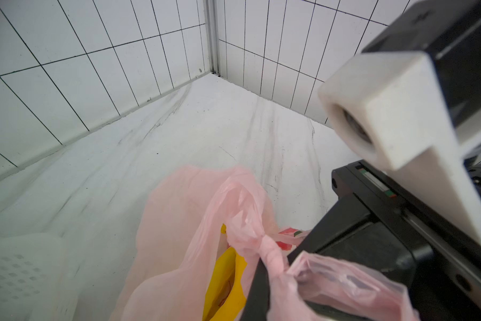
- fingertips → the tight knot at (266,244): 1cm
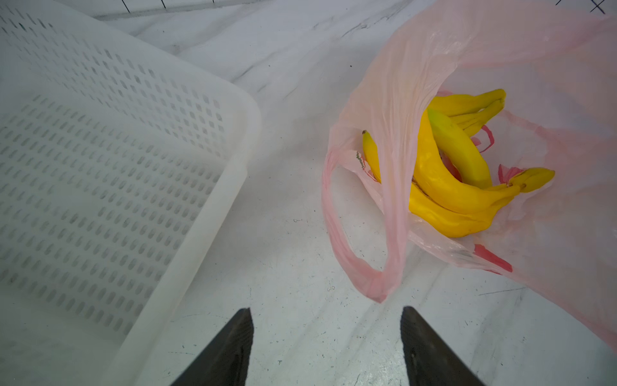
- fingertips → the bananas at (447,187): 22cm
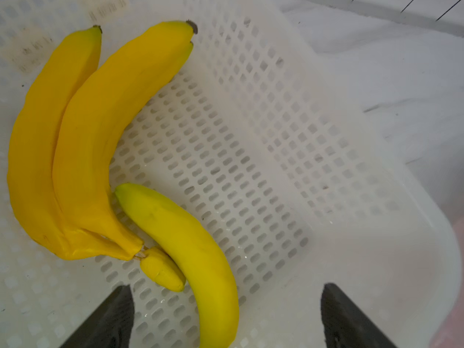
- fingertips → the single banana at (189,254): 10cm
